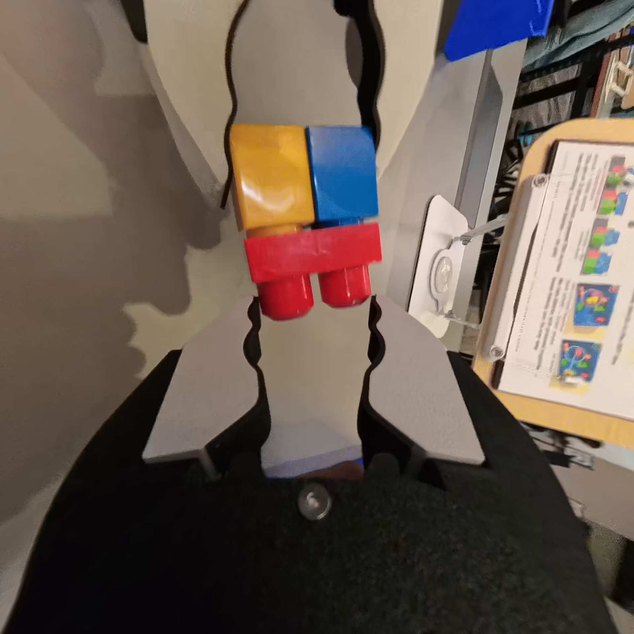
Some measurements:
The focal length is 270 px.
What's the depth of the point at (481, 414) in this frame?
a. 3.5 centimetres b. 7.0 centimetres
b
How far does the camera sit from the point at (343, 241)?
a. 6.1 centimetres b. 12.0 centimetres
b
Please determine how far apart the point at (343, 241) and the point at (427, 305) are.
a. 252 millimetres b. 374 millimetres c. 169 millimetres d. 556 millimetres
b
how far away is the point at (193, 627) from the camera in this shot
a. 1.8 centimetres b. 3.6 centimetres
b
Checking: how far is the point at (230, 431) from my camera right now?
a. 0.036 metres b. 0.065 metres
b
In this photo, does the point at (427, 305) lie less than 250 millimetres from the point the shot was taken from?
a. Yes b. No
b
